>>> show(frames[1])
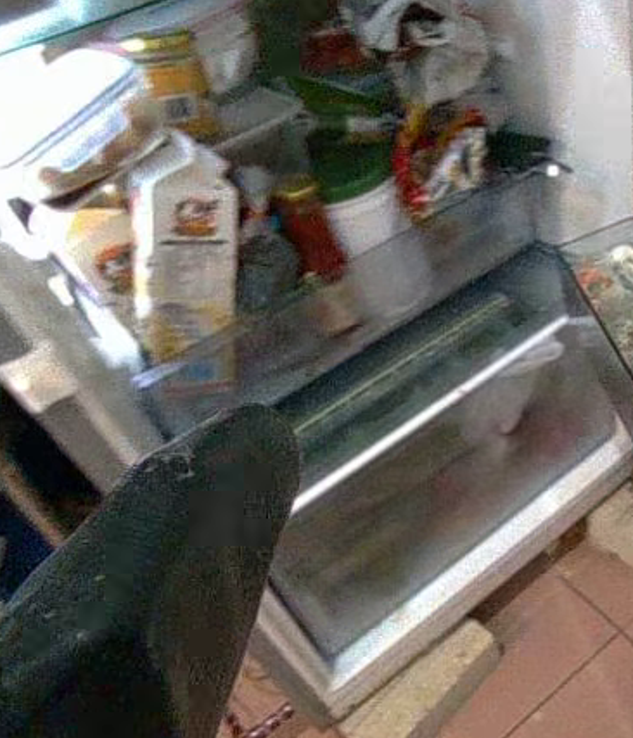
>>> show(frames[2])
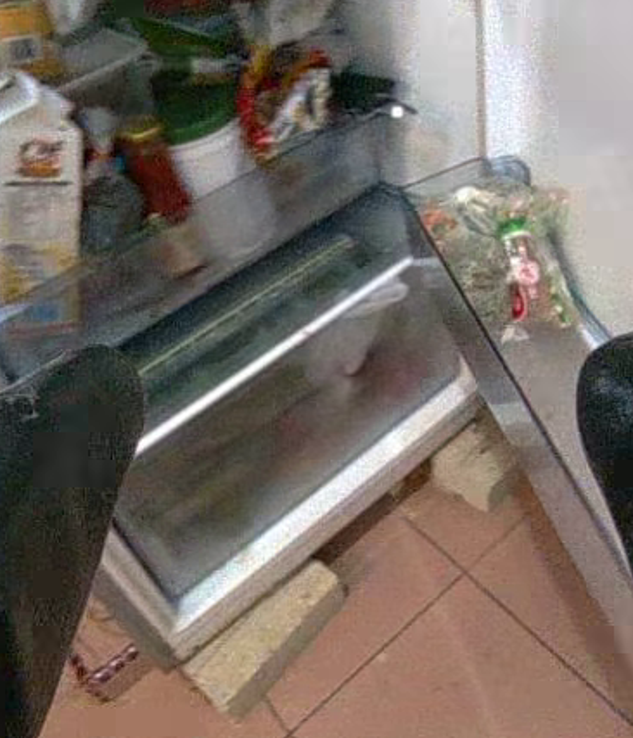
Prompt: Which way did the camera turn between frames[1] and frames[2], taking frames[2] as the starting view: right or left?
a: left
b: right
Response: a

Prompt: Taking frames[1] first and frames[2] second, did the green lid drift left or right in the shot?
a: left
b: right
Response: a

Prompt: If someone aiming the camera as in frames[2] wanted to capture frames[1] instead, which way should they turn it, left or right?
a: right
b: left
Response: b

